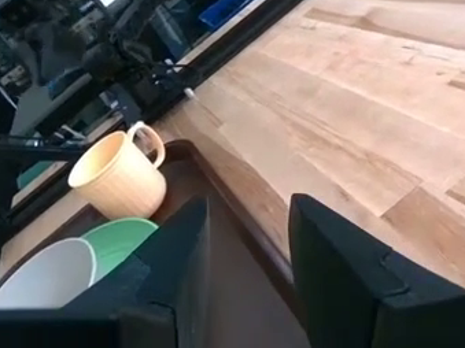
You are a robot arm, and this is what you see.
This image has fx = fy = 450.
How do I get my jaws over to the cup near (54, 277)? Need all three directions. Answer in a sentence. Answer: Move 16.2 centimetres left, 23.7 centimetres down and 27.6 centimetres forward.
my fingertips and the mug near (115, 177), less than 20 centimetres apart? True or false? Answer: False.
